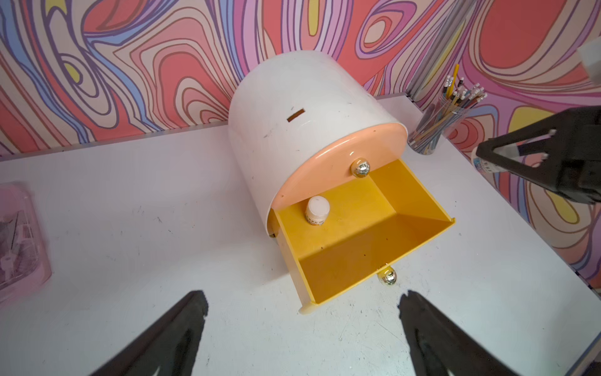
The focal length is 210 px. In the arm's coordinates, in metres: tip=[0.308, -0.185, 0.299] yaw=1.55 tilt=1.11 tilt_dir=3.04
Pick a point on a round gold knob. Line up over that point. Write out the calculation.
Round gold knob: pixel (360, 166)
Where the gripper would land: (272, 337)
Gap right in the image ≈ 0.082 m
Gap up in the image ≈ 0.148 m
Image right, in the arm's axes = (cos(yaw), sin(yaw)) = (cos(1.55), sin(1.55)) = (0.021, 1.000)
Image up, in the arm's axes = (-sin(yaw), cos(yaw)) = (-1.000, 0.021)
Move = gap right × image right + gap up × image up = 0.082 × (0.021, 1.000) + 0.148 × (-1.000, 0.021) = (-0.146, 0.085) m
New position = tip + move = (0.308, -0.185) + (-0.146, 0.085) = (0.162, -0.100) m
Distance to move = √((-0.146)² + 0.085²) = 0.169 m
Lined up to begin with (within 0.02 m)? 0.169 ≥ 0.02, so no
